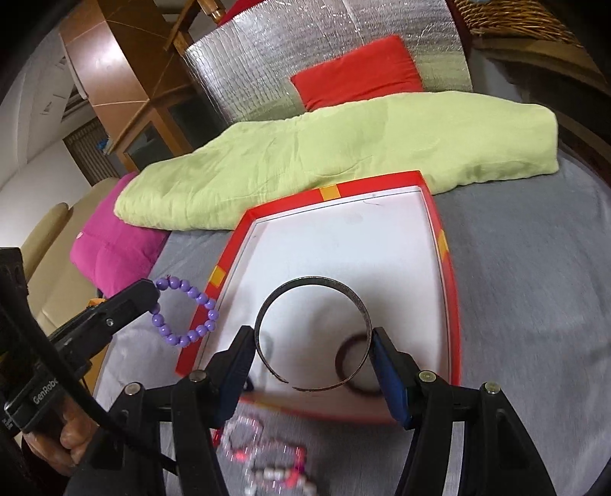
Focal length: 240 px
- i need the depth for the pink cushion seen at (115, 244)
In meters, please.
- 0.436 m
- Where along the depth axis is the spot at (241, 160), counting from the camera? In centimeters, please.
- 35.7 cm
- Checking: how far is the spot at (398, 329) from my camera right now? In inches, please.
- 6.8 in
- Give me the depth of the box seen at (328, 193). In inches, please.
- 12.0 in
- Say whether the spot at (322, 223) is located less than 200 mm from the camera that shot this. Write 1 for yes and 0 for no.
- 0
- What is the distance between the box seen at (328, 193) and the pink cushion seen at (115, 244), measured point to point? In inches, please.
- 20.9 in
